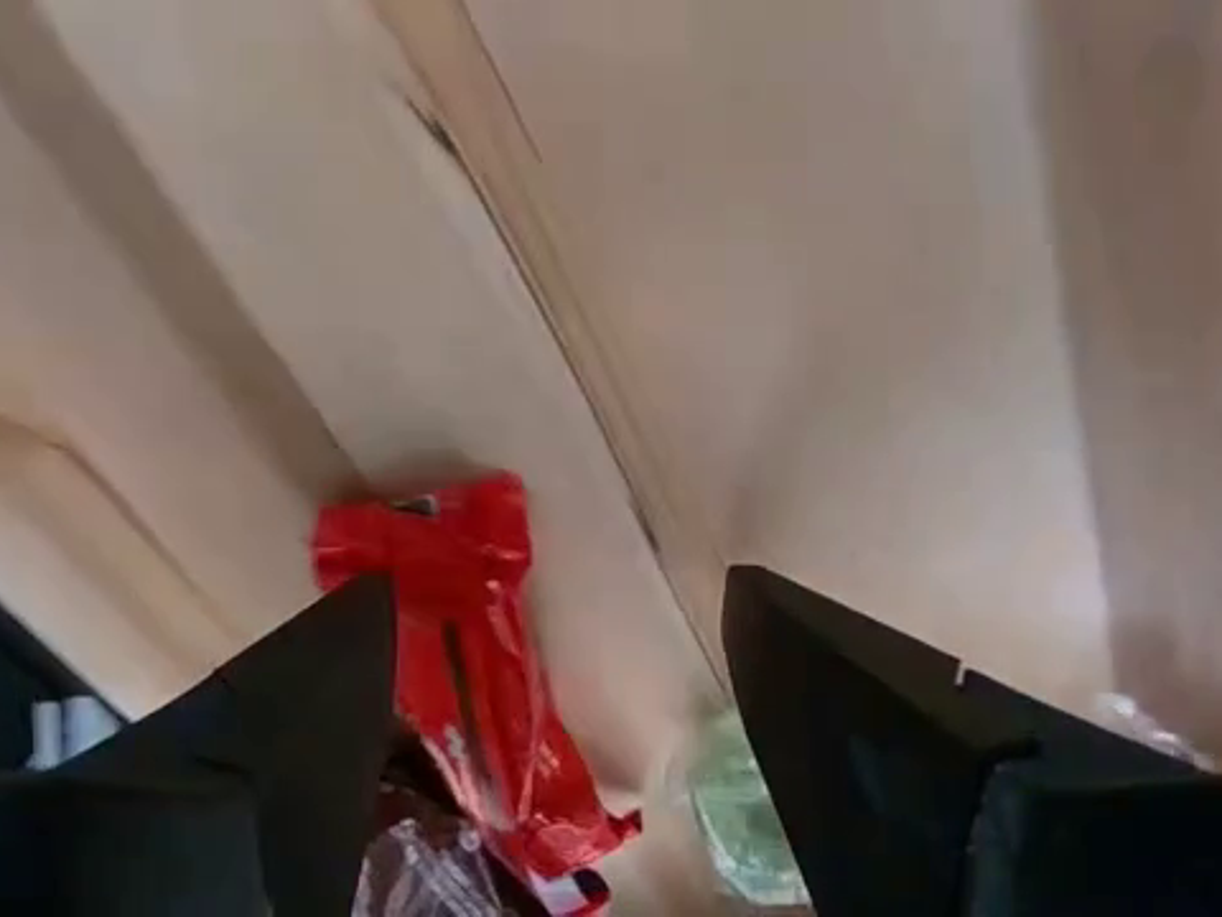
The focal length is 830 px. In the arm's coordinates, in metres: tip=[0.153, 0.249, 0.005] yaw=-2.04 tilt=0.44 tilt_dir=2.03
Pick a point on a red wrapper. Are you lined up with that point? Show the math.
Red wrapper: at (469, 635)
Where the gripper would land: (591, 547)
Gap right in the image ≈ -0.015 m
Gap up in the image ≈ -0.010 m
Image right, in the arm's axes = (cos(yaw), sin(yaw)) = (cos(-2.04), sin(-2.04)) = (-0.452, -0.892)
Image up, in the arm's axes = (-sin(yaw), cos(yaw)) = (0.892, -0.452)
Move = gap right × image right + gap up × image up = -0.015 × (-0.452, -0.892) + (-0.010) × (0.892, -0.452) = (-0.002, 0.018) m
New position = tip + move = (0.153, 0.249) + (-0.002, 0.018) = (0.151, 0.267) m
Distance to move = √((-0.002)² + 0.018²) = 0.018 m
Lined up (within 0.02 m)? 0.018 < 0.02, so yes
